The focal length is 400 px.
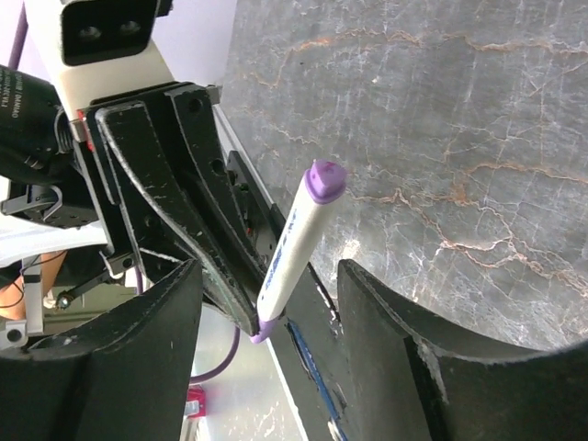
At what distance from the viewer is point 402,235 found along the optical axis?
0.247m

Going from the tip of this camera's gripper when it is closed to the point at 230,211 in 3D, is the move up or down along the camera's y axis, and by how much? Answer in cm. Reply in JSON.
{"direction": "up", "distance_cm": 2.2}

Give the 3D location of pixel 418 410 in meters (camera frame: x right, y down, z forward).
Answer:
(0.021, 0.032, 0.067)

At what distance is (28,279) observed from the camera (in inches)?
28.81

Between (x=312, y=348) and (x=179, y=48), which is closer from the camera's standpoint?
(x=312, y=348)

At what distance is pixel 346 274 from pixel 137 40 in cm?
15.0

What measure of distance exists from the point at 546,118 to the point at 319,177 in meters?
0.116

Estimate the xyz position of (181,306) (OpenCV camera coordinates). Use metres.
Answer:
(-0.032, 0.024, 0.111)

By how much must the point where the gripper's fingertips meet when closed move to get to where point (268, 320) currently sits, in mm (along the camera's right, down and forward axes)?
(-2, 28, 29)

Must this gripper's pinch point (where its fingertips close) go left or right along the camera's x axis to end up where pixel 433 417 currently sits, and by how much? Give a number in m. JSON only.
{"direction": "right", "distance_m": 0.031}

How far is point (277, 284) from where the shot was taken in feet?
0.510

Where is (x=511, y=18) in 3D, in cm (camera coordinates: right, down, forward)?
(9.8, -9.1, 18.3)

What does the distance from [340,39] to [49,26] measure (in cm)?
21.2

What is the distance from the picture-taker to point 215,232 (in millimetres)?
196

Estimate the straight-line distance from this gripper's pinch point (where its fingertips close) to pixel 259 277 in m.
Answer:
0.043

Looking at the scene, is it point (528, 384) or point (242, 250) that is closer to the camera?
point (528, 384)

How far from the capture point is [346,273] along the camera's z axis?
0.426ft

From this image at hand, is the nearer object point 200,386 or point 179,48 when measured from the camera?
point 179,48

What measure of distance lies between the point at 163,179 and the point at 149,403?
0.122 m

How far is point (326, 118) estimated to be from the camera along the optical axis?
32.9cm

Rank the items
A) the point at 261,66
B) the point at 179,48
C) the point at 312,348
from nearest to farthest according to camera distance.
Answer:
the point at 312,348
the point at 261,66
the point at 179,48

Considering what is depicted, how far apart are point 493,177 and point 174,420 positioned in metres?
0.170

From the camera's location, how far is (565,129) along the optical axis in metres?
0.163

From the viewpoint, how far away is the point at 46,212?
0.302 m

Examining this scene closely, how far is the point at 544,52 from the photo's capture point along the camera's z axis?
170 millimetres

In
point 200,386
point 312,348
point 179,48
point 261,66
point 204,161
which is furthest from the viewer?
point 200,386

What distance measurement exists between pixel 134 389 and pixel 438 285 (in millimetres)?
183
